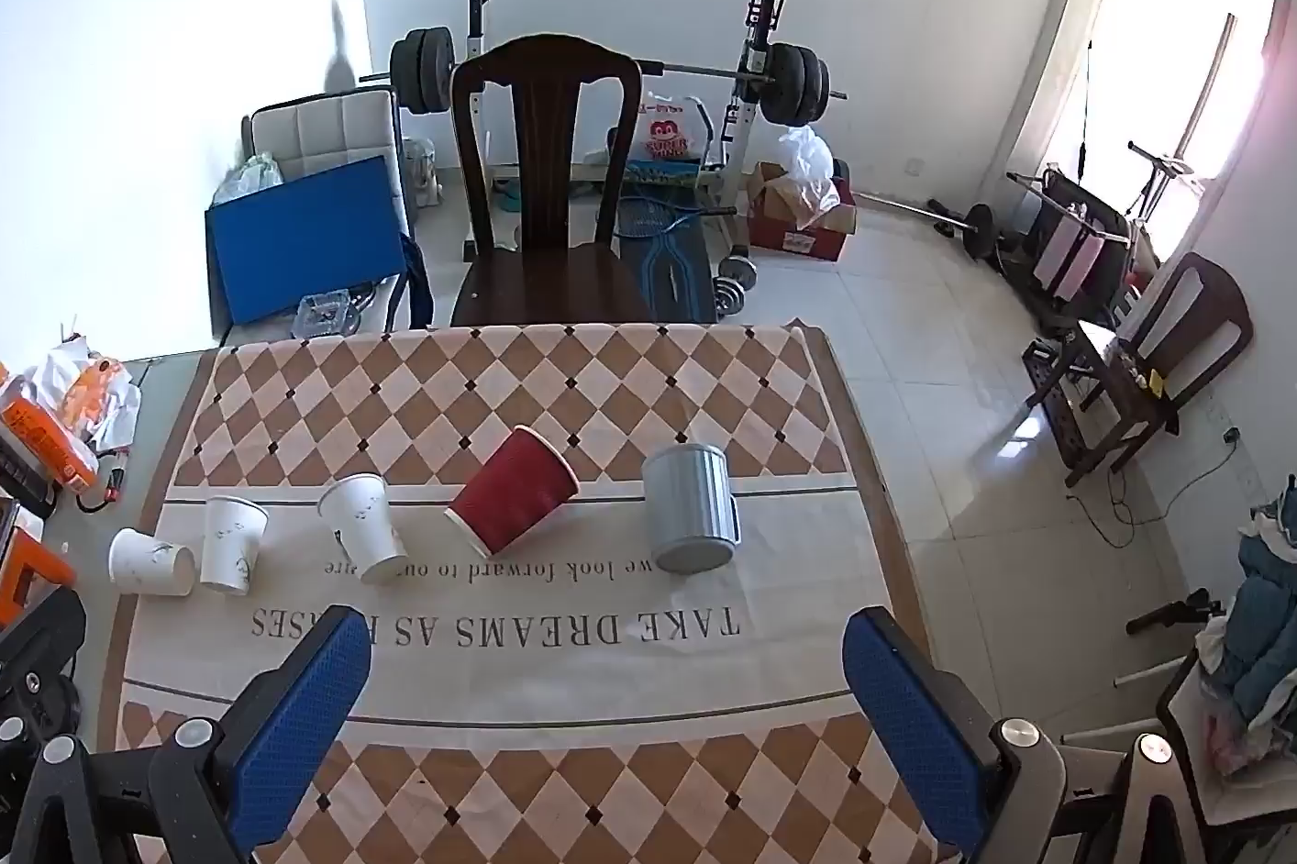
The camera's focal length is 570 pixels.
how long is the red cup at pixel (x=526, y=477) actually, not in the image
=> Looks like 114 millimeters.
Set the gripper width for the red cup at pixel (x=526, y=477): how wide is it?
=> Just about 75 millimeters.
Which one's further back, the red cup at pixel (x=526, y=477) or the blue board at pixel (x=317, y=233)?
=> The blue board is the more distant one.
